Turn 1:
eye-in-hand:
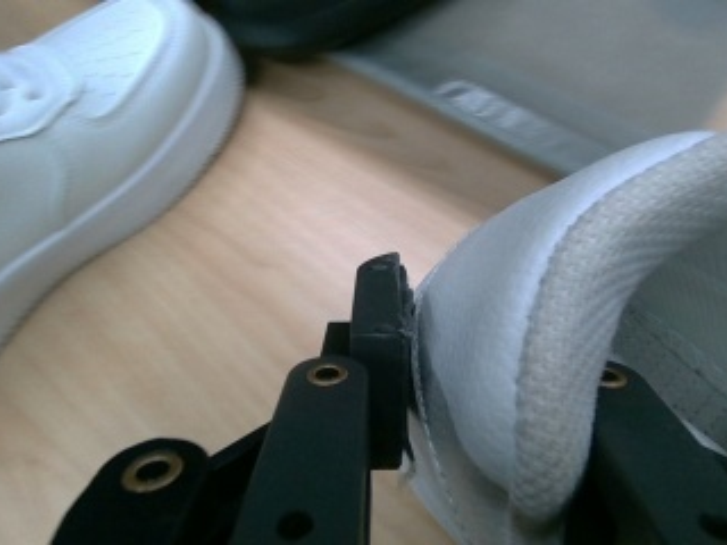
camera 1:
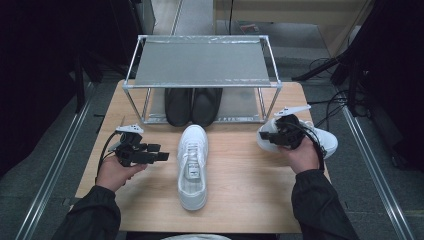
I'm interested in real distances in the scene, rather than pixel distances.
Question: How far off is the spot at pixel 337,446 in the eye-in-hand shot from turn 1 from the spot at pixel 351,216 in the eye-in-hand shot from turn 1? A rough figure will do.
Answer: ~188 millimeters

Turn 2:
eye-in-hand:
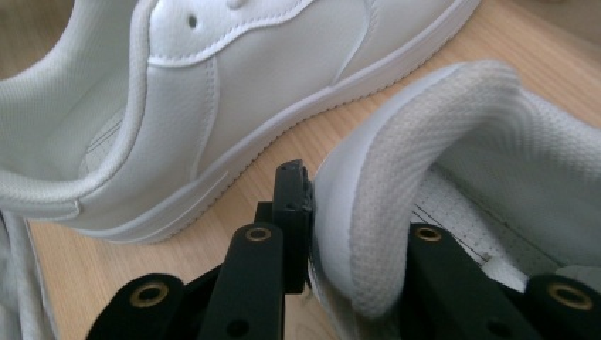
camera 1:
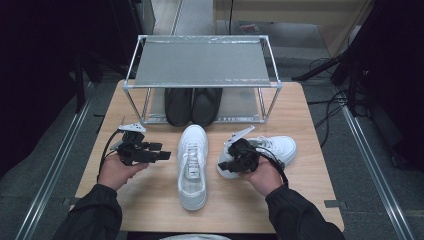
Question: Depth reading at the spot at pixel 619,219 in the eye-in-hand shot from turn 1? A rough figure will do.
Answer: ~64 millimeters

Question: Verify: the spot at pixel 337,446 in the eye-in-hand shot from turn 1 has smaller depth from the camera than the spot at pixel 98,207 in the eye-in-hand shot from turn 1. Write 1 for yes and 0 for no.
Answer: 1

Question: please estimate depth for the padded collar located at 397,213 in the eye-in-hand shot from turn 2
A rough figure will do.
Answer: ~65 millimeters

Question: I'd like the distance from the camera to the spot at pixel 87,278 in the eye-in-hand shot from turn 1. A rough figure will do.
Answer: ~254 millimeters

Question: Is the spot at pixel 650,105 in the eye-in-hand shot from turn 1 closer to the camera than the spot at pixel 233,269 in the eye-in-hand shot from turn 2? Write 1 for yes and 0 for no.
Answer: 0

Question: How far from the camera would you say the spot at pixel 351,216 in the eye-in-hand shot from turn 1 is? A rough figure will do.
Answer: ~241 millimeters

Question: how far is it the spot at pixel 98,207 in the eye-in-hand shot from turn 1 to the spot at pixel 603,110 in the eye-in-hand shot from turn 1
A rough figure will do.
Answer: ~246 millimeters

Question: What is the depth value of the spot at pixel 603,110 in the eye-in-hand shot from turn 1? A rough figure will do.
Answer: ~238 millimeters

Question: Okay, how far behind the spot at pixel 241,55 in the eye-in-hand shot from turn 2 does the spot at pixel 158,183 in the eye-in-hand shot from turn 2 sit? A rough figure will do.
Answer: ~21 millimeters

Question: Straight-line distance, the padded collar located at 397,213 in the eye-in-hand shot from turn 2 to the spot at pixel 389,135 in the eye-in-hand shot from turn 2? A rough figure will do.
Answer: ~17 millimeters

